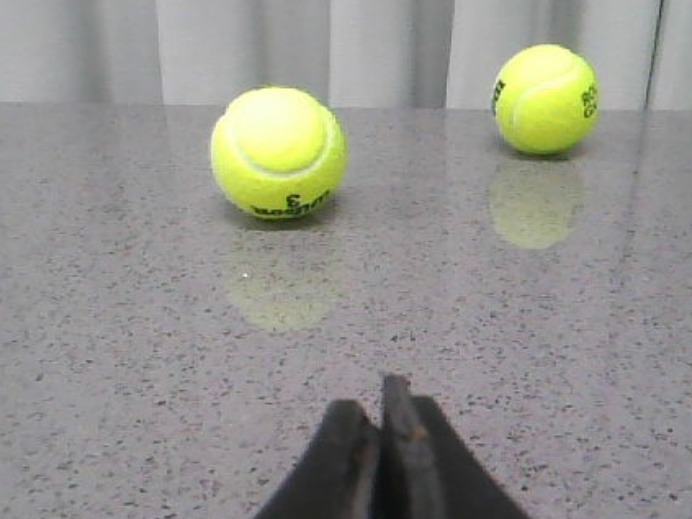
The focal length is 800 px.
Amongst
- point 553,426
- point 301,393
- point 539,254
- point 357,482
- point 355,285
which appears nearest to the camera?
point 357,482

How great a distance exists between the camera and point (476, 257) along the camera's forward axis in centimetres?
38.4

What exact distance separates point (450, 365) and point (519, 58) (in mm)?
292

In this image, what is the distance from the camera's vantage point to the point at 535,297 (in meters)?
0.344

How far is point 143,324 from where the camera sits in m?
0.333

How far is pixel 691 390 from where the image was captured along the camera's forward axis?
275 mm

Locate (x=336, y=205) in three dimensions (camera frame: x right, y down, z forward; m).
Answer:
(-0.005, -0.031, 0.455)

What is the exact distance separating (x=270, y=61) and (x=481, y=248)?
1.143ft

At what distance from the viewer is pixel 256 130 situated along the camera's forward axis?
405 millimetres

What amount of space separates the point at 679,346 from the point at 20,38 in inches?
22.99

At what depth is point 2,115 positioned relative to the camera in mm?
666

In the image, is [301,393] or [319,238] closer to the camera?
[301,393]

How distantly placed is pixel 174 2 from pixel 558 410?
498 mm

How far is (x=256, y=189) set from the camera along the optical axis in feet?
1.331

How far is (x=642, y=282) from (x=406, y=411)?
27.2 centimetres

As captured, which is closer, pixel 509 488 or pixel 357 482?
pixel 357 482

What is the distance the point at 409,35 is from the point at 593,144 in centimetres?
17.8

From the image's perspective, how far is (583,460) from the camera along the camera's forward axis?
0.798ft

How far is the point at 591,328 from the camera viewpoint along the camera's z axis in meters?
0.317

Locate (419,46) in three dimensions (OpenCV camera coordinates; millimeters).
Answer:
(59, -171, 647)

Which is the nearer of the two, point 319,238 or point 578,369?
point 578,369

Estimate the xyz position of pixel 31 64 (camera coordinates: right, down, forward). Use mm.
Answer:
(-261, -162, 686)

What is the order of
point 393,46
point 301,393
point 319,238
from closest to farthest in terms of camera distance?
point 301,393 → point 319,238 → point 393,46
